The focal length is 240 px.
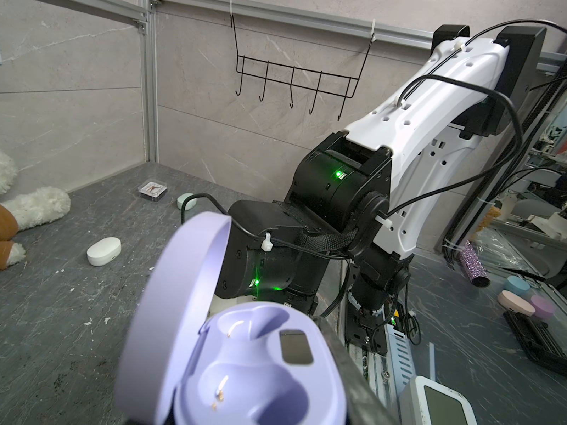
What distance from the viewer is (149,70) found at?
71.6 cm

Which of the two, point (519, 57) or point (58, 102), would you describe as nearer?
point (519, 57)

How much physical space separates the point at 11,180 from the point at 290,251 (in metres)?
0.612

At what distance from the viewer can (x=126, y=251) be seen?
468 millimetres

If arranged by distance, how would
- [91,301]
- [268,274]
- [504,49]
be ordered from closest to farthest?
[268,274] → [504,49] → [91,301]

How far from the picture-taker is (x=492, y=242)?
0.860m

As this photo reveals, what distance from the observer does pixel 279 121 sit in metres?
0.712

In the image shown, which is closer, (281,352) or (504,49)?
(281,352)

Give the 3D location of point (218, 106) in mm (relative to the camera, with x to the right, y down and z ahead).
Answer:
(-211, -321, 735)

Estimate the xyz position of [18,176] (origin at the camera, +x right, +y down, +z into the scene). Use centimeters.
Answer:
(-59.6, -7.6, 47.8)

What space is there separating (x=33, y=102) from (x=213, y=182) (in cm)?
46.8

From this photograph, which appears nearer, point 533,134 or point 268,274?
point 268,274

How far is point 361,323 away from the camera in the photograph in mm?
457

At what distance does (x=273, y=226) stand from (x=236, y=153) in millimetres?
672

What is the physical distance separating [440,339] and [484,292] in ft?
0.855

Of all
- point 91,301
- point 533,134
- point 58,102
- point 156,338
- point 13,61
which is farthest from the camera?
point 533,134

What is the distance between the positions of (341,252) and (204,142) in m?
0.721

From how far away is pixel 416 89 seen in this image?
0.250m

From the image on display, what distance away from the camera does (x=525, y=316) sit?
1.870 ft

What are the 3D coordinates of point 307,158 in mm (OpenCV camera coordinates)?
(23, -50, 233)

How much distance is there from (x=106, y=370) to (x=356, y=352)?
377mm

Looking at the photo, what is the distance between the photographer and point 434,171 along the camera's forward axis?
353 millimetres

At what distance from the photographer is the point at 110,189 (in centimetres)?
62.1
